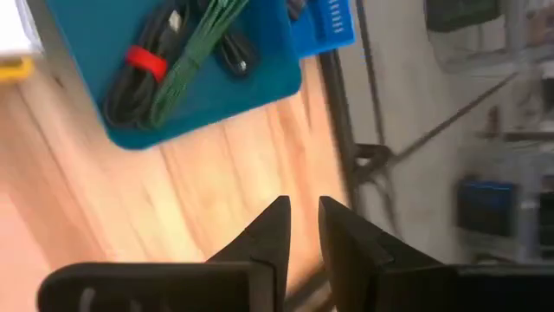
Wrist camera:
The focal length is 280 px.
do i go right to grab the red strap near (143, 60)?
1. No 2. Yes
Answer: 1.
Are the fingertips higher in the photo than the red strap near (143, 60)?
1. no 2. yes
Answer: 1.
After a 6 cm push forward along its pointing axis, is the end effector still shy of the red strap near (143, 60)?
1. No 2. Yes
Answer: 2.
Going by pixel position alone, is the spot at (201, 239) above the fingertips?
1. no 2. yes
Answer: 1.
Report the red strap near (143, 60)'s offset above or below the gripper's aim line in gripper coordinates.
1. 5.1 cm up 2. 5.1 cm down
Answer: 1.
